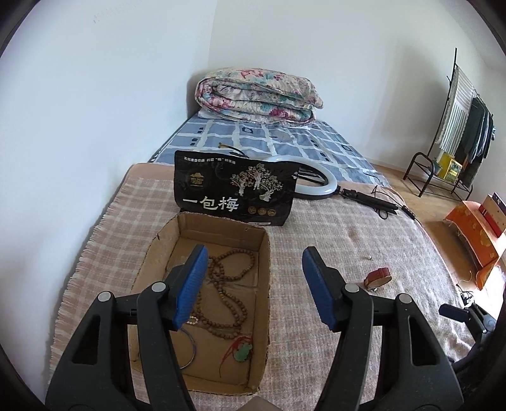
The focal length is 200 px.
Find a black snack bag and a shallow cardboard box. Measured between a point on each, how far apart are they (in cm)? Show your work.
Black snack bag: at (234, 189), depth ≈ 37.6 cm
Shallow cardboard box: at (264, 253), depth ≈ 30.4 cm
Gap across the image ≈ 11.8 cm
Depth gap = 37.6 - 30.4 = 7.2 cm
Distance = √(gap across the image² + depth gap²) = √(11.8² + 7.2²) = 13.8 cm
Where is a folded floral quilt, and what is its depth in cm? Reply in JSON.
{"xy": [256, 94], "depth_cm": 98.8}
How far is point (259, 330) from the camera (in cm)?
21.5
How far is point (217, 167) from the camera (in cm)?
35.1
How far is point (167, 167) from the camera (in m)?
0.525
